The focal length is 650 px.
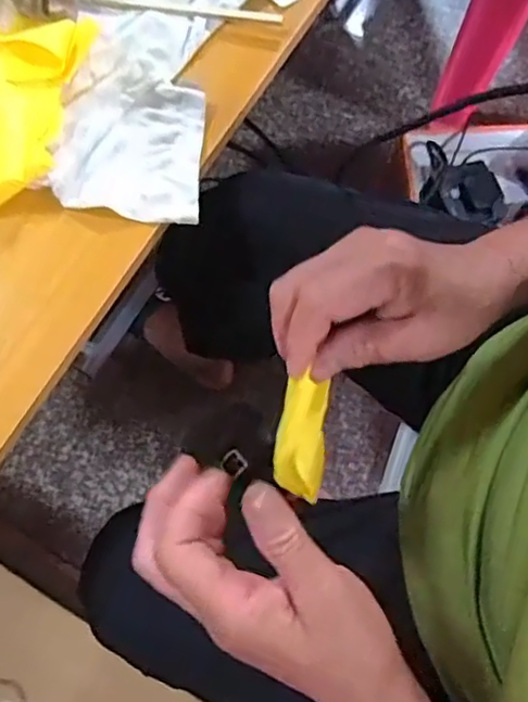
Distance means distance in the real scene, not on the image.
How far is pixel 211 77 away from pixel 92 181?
0.387 ft

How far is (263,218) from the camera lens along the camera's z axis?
76.3cm

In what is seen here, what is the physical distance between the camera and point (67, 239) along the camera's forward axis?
0.450m

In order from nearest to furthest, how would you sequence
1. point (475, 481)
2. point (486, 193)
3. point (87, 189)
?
point (475, 481), point (87, 189), point (486, 193)

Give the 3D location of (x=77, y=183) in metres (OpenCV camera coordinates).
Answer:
(-0.126, -0.114, 0.444)

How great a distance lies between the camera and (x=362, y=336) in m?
0.306

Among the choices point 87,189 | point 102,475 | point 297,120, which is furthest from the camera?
point 297,120

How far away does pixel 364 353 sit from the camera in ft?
1.017

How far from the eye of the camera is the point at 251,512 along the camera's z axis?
0.905 ft

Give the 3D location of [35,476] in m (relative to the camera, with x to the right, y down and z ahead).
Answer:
(-0.310, 0.171, 0.894)

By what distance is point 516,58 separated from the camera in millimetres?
1067

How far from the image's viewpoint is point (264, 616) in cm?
26.2

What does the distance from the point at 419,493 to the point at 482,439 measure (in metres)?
0.070

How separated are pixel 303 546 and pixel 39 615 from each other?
52.4cm

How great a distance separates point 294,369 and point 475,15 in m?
0.864

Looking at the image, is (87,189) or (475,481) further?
(87,189)

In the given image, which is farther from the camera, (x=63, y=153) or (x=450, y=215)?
(x=450, y=215)

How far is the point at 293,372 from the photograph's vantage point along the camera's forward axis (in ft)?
1.034

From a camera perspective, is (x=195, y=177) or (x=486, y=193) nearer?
(x=195, y=177)

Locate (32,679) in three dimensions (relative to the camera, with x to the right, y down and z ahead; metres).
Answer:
(-0.232, 0.330, 0.660)

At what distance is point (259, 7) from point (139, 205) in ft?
0.619

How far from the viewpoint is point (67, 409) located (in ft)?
3.013

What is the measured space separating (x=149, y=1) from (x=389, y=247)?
0.330m
